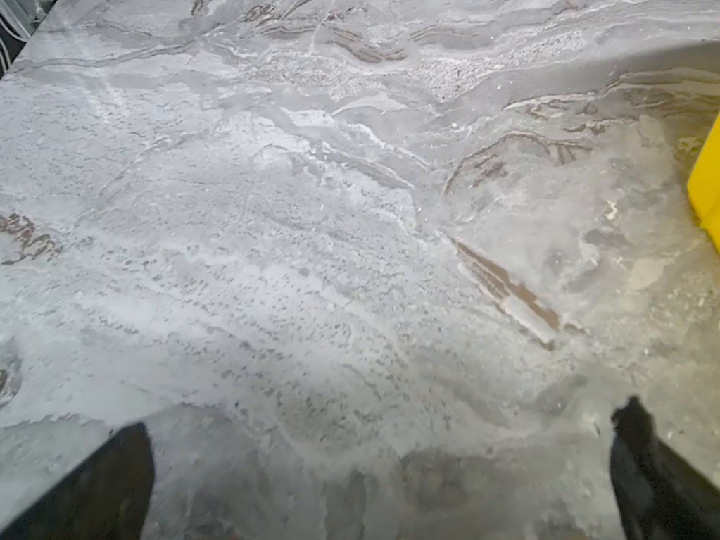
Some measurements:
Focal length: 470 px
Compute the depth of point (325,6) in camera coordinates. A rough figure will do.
30 cm.

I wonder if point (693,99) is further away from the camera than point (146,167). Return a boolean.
False

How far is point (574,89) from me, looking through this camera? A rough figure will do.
22 cm.

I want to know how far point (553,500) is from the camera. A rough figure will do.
14 cm.

